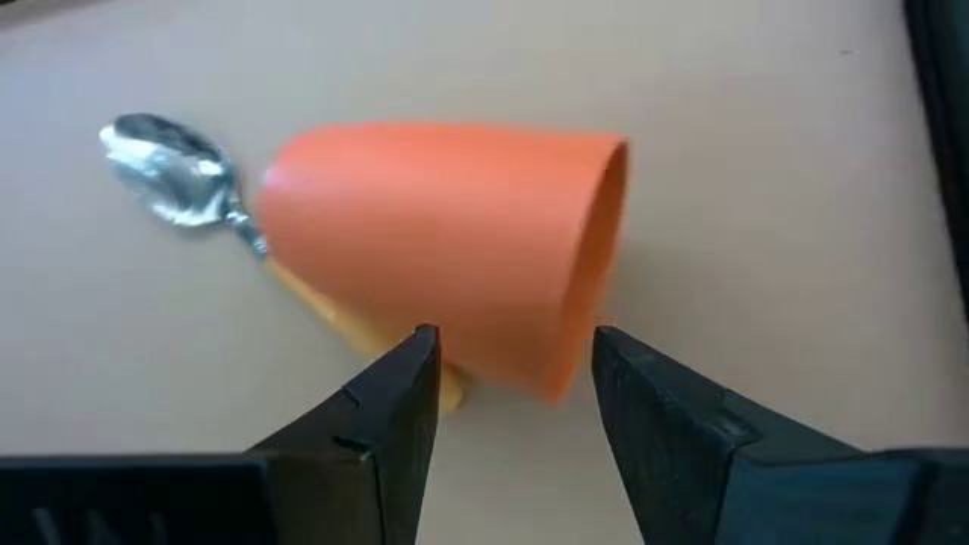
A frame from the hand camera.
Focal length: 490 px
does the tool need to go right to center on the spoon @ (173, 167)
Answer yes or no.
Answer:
No.
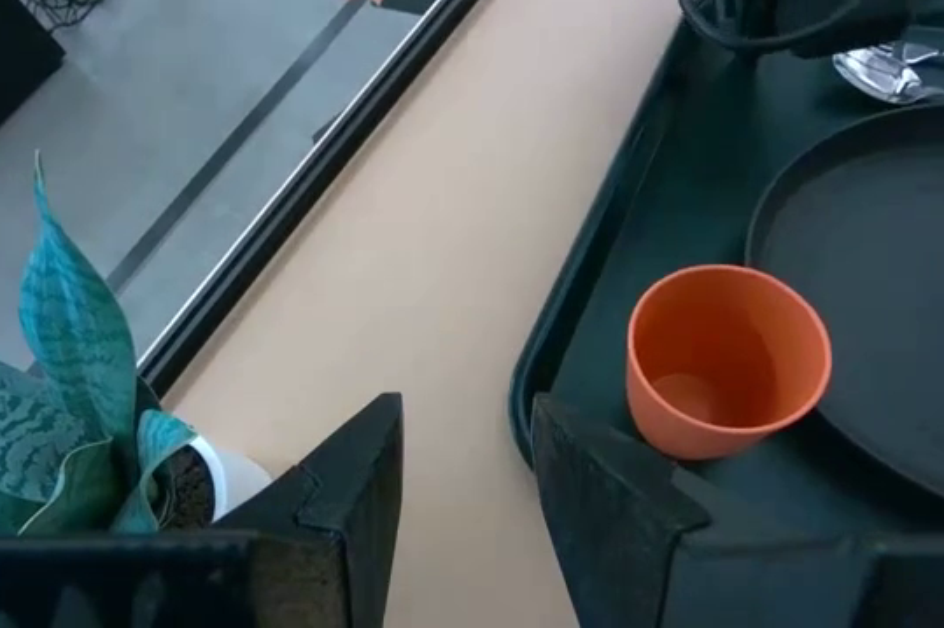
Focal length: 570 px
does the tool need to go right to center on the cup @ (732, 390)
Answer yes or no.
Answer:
Yes.
